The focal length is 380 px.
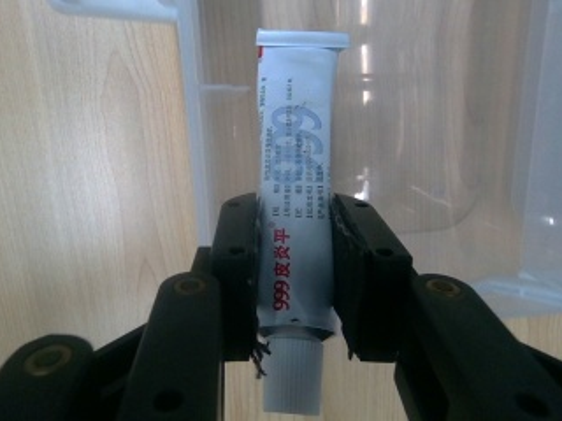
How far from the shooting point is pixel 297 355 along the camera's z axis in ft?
0.30

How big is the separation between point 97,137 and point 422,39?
0.20m

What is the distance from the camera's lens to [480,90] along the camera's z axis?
0.823 feet

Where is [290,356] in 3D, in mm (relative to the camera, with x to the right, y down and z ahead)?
(2, 35, 92)

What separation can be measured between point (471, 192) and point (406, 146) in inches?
2.29

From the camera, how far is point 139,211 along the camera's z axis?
0.768 feet

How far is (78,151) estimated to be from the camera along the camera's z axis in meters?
0.22

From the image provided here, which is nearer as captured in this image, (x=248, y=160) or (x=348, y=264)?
(x=348, y=264)

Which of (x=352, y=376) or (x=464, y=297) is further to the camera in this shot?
(x=352, y=376)

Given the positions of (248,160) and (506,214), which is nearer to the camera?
(248,160)

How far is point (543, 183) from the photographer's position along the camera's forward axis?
274 millimetres

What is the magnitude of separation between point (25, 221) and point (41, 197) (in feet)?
0.06

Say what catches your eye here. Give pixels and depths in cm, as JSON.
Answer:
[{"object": "ointment tube", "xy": [294, 228], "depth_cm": 9.7}]

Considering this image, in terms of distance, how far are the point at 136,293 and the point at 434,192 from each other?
0.689ft

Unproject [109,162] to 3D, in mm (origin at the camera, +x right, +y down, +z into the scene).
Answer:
(-104, -29, 224)

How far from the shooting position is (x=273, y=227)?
9.8 cm

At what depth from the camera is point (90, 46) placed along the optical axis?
0.21 m

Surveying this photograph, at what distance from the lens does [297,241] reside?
96mm
